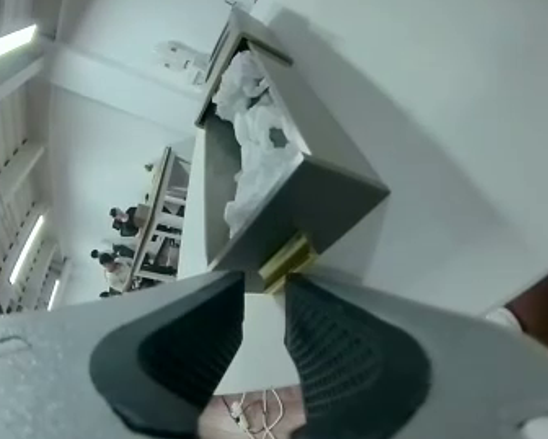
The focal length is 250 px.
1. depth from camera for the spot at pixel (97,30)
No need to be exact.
about 69 in
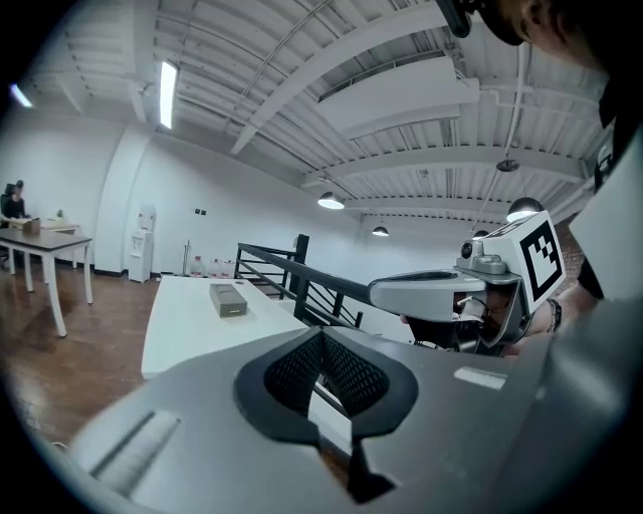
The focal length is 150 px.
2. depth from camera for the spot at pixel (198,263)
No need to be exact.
about 92 in
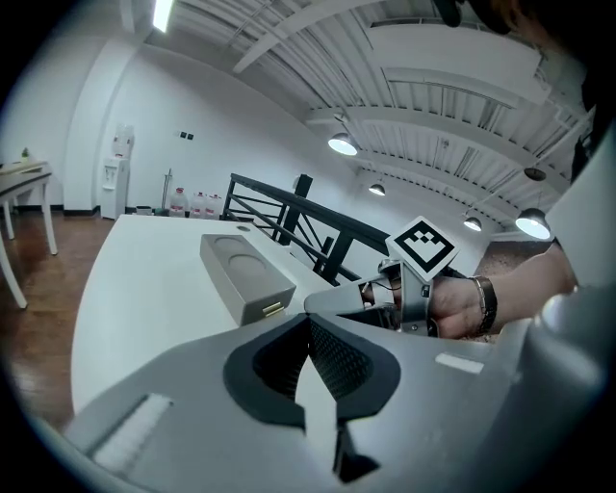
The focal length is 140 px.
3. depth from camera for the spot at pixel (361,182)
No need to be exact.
about 212 in
